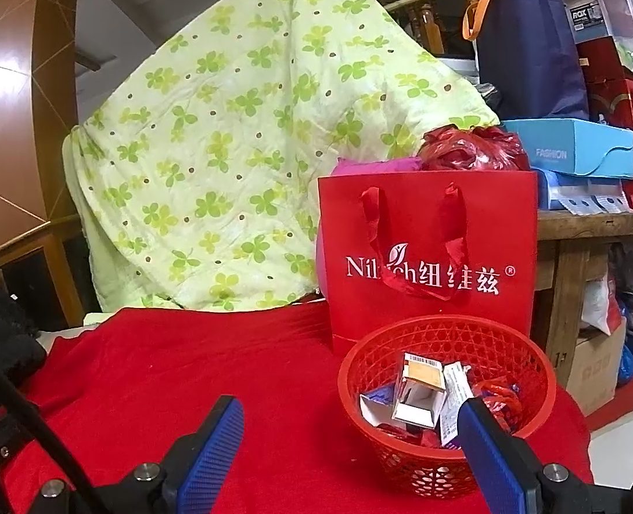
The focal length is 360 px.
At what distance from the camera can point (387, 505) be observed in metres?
0.32

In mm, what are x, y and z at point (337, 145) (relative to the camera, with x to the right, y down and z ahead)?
(52, -308, 948)

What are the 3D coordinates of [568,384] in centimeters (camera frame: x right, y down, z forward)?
(64.0, 31.0, 70.1)

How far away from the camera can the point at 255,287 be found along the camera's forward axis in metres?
1.11

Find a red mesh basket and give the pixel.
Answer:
[434,468]

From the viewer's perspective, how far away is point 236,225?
1212 millimetres

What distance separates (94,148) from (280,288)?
0.92m

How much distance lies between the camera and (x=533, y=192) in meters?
0.38

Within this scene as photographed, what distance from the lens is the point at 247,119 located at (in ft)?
3.88

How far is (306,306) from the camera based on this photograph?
3.192ft

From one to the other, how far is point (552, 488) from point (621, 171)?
0.77 m

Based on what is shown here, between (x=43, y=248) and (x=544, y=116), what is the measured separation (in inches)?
59.67

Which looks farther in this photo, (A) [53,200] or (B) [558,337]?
(A) [53,200]

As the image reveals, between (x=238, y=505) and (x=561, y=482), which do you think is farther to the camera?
(x=238, y=505)

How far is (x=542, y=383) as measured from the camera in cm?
30.7

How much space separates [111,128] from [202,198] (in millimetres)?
499

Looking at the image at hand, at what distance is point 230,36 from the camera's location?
1.13 m

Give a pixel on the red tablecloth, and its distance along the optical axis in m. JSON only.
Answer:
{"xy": [255, 358], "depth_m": 0.706}

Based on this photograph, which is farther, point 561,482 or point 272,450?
point 272,450

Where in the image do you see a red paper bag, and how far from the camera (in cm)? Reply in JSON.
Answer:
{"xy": [429, 260], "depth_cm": 49.9}
